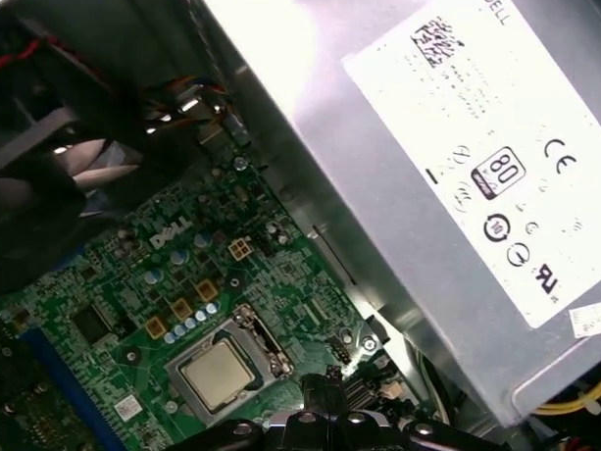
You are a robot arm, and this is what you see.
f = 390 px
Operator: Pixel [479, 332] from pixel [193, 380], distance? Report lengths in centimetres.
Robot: 18.2 cm
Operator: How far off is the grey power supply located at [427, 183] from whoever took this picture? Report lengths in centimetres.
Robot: 9.2 cm
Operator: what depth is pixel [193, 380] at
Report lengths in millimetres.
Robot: 225 mm
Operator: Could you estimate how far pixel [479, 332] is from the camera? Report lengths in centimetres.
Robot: 9.2 cm
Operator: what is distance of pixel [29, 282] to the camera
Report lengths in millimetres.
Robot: 173 mm
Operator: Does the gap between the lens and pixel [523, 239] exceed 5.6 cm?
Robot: Yes
